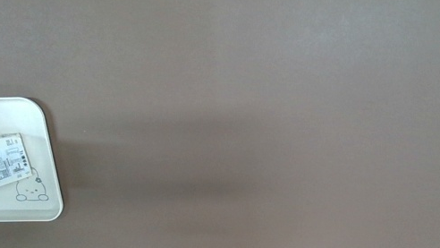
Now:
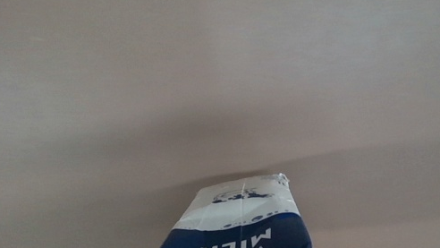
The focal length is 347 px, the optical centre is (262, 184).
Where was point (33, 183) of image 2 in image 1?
[89, 77]
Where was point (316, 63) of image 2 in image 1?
[274, 36]
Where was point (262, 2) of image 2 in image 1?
out of view
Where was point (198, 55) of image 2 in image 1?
[206, 18]
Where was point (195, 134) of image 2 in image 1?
[195, 65]
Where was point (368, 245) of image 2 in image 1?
[289, 158]
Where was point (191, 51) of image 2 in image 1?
[203, 14]
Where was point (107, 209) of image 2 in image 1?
[132, 103]
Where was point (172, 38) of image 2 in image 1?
[192, 4]
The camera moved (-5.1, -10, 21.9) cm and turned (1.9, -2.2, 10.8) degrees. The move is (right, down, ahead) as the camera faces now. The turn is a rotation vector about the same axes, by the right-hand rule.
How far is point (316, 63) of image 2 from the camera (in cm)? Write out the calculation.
In image 1: (274, 36)
Lens distortion: small
With the camera's turn undone = (274, 36) rotated by (-1.9, 2.2, -10.8) degrees = (260, 48)
Shift in x = 260 - 316 = -56 px
Pixels from centre = 260 - 262 = -2 px
Depth = (focal length * move right - pixels from centre * move ahead) / shift = (347 * (-5.1) - (-2) * 21.9) / (-56) = (-1769.7 - (-43.8)) / (-56) = -1725.9 / (-56) = 30.8 cm
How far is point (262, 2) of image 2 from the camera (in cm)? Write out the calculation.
In image 1: out of view, so can't triangulate
Estimated depth: about 29.4 cm
